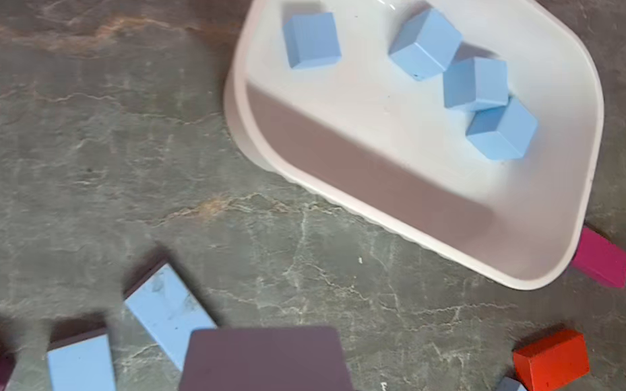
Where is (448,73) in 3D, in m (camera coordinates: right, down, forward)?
(0.097, -0.084, 0.338)

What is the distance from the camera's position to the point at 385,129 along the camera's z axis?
1.052 ft

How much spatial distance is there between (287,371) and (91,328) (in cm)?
19.6

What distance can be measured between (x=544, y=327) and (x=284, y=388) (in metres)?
0.367

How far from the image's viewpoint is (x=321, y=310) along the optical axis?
0.985 ft

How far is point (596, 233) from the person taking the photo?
1.377 ft

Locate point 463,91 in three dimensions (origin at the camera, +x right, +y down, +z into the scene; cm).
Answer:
(10.4, -6.9, 32.7)

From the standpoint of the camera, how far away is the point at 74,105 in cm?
23.4

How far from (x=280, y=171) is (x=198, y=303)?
9.8 cm

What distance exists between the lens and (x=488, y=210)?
35.6 cm

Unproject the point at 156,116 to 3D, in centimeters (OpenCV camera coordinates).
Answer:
(-9.1, -4.3, 25.3)

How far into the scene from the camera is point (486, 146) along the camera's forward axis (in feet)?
1.141

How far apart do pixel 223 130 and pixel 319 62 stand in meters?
0.073

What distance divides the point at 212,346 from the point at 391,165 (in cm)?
25.1

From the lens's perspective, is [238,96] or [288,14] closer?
[238,96]

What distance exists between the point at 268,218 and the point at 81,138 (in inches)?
4.63

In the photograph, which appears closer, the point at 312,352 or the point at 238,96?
the point at 312,352

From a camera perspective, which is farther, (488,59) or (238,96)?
(488,59)

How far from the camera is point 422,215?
0.333 meters

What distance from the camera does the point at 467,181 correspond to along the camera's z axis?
353 mm

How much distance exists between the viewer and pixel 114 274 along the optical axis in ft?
0.799

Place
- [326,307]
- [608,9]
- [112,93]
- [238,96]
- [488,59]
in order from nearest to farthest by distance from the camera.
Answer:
[238,96] < [112,93] < [326,307] < [488,59] < [608,9]

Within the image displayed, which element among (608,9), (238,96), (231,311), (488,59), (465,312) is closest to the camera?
(238,96)
